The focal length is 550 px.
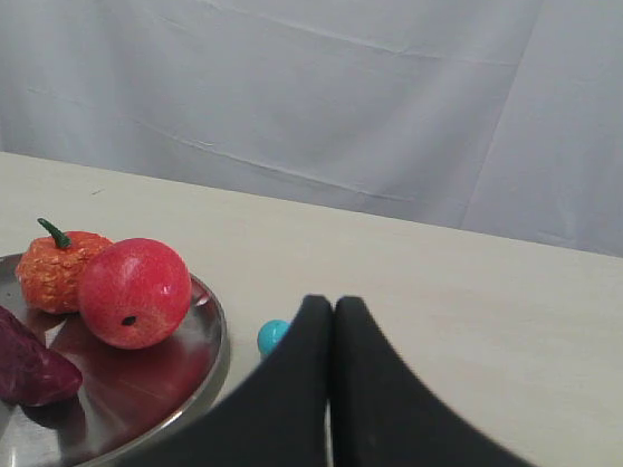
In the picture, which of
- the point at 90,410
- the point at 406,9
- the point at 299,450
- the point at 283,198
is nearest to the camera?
the point at 299,450

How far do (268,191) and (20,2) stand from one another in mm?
594

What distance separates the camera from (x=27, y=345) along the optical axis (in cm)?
37.8

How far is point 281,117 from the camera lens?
1055 millimetres

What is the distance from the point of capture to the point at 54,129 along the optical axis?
1.153 metres

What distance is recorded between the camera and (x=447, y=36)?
93.6 centimetres

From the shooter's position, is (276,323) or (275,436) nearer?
(275,436)

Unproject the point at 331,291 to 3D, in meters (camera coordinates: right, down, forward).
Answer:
(0.019, 0.056, 0.538)

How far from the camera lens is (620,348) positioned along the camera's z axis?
1.658 ft

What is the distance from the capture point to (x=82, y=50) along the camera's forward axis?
1071 millimetres

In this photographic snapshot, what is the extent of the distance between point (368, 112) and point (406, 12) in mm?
186

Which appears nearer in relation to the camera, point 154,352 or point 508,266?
point 154,352

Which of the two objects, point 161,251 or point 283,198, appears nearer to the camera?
point 161,251

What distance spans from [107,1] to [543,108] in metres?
0.818

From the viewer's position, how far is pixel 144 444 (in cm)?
34.8

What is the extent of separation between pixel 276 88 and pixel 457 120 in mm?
343

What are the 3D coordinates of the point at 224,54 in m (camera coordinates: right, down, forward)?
(-0.163, -0.338, 1.023)

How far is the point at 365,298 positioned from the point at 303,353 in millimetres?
445

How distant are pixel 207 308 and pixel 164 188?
293mm

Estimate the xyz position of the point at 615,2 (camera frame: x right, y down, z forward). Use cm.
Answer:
(48.2, -36.5, 85.0)

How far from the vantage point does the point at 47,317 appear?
45.5 cm

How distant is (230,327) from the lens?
0.473m

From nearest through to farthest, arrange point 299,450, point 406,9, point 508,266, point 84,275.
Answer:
point 299,450, point 84,275, point 508,266, point 406,9
